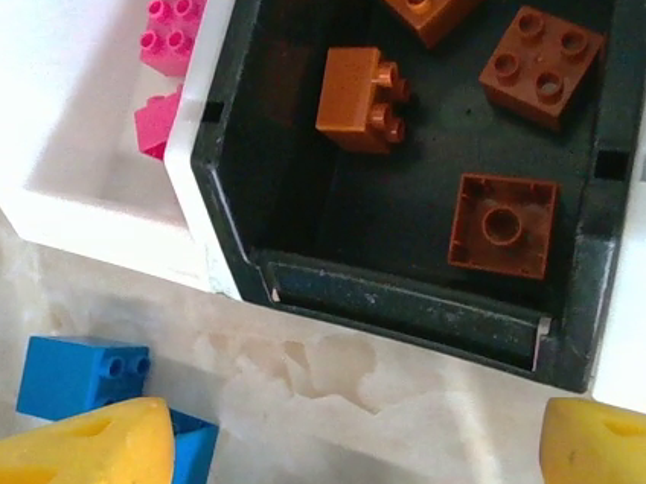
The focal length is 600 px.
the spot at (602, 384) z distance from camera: 6.4 inches
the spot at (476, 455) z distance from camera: 8.3 inches
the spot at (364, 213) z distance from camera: 9.3 inches
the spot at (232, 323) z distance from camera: 10.2 inches
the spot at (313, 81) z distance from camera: 8.5 inches
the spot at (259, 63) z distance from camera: 7.3 inches
